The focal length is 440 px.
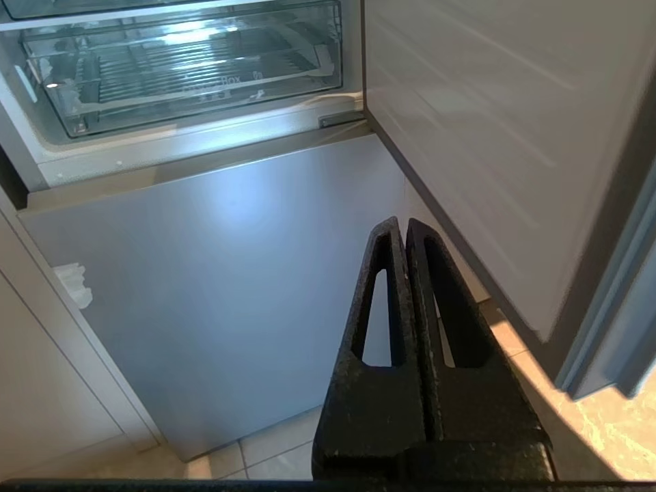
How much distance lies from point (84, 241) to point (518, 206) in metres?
0.631

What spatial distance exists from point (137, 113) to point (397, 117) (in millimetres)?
411

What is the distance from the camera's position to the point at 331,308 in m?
0.993

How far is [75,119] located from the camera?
707 millimetres

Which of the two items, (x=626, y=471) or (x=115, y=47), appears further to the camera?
(x=626, y=471)

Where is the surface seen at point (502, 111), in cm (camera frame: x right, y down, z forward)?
(14.8, -11.4, 36.4)

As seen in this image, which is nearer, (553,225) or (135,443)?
(553,225)

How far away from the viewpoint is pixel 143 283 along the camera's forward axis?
79.0 centimetres

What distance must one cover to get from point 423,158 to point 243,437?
94.5 cm

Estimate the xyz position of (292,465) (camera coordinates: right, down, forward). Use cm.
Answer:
(-8.6, 54.3, 112.1)

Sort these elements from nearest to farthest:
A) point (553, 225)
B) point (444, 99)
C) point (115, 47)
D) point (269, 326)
point (553, 225), point (444, 99), point (115, 47), point (269, 326)

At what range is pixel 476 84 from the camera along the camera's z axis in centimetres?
39.6

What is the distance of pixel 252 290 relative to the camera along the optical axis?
883 millimetres

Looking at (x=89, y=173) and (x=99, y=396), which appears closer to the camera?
(x=89, y=173)

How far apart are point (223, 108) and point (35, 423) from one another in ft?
2.654

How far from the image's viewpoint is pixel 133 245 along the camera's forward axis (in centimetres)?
74.2

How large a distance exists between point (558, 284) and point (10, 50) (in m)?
0.715

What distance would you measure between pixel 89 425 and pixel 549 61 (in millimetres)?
1186

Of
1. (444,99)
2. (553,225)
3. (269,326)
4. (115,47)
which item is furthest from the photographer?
(269,326)

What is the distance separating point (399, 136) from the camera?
63.3cm

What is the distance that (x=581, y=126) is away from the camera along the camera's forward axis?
0.277 m

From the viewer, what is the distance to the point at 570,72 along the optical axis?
0.276m

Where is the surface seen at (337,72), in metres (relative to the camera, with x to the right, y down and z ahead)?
(0.019, -0.308, 0.791)
